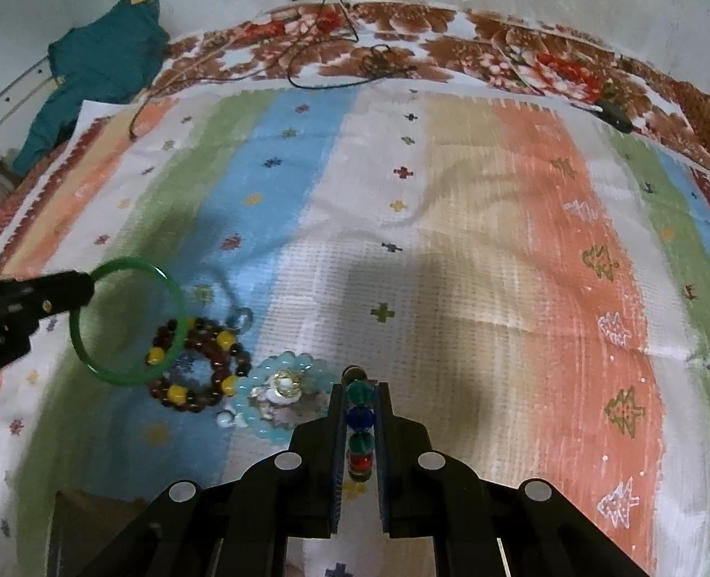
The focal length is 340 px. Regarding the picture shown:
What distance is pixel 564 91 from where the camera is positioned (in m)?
0.45

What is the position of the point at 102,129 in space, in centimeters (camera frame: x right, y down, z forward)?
(-52.0, -34.1, 50.4)

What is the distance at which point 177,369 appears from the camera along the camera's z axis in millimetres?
224

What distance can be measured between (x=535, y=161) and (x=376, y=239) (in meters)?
0.23

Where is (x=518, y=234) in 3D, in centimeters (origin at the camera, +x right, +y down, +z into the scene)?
(13.9, -4.8, 26.8)

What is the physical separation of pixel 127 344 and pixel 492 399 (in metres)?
0.28

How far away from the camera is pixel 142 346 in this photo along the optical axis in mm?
235

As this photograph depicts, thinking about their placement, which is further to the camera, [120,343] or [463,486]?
[120,343]

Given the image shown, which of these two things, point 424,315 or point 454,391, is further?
point 424,315

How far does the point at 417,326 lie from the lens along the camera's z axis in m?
0.23

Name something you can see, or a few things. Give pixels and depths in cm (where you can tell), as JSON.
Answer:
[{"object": "striped cloth", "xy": [477, 230], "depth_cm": 27.1}, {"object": "multicoloured bead bracelet", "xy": [359, 394]}, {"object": "floral sheet", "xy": [477, 36], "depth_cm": 51.9}, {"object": "teal garment", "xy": [100, 58]}]

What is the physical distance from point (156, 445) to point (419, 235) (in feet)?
0.84

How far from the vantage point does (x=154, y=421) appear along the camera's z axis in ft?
0.66

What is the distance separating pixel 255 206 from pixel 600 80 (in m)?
0.68

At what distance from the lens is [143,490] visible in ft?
0.57

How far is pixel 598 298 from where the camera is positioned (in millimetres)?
229

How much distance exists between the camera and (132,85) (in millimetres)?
562
